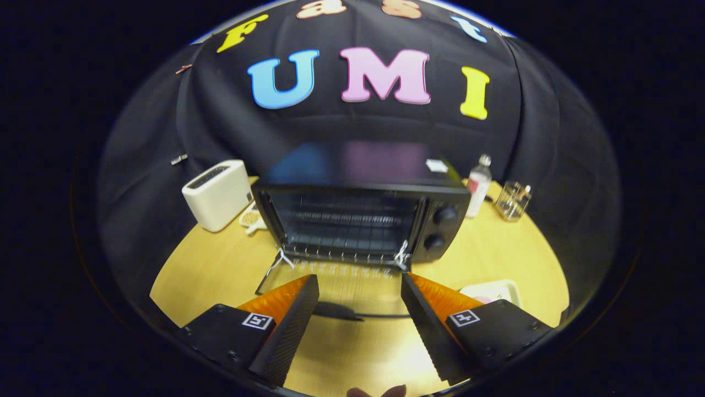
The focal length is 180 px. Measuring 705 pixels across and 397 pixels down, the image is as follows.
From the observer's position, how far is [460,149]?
28.41 inches

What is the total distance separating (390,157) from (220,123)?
82.8 cm

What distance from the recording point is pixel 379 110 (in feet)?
2.08

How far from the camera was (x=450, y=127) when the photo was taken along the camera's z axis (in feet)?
2.15

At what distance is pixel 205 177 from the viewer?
38.7cm

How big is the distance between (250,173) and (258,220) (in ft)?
1.74

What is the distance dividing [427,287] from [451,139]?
810mm

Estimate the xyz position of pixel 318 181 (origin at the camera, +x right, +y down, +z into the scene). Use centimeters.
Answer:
(-5.5, -3.9, 25.0)

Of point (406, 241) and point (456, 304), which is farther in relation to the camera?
point (406, 241)

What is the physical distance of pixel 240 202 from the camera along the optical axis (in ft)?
1.57

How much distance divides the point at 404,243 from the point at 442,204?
4.53 inches

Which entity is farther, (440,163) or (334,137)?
(334,137)

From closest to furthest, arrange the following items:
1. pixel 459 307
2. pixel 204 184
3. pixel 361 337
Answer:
pixel 459 307 → pixel 361 337 → pixel 204 184

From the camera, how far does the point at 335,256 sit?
0.32 meters

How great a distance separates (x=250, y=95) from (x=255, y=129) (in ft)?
0.67

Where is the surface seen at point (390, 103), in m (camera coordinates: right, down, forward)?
(0.136, -0.475, 0.613)

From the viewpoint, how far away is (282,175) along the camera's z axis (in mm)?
278

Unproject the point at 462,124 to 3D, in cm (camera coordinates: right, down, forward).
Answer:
(47.7, -42.1, 63.9)

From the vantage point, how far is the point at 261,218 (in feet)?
1.43

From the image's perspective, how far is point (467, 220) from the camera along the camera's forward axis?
1.411ft

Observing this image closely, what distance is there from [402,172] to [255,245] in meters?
0.38

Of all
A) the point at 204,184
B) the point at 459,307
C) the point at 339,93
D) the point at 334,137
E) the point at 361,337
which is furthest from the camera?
the point at 334,137
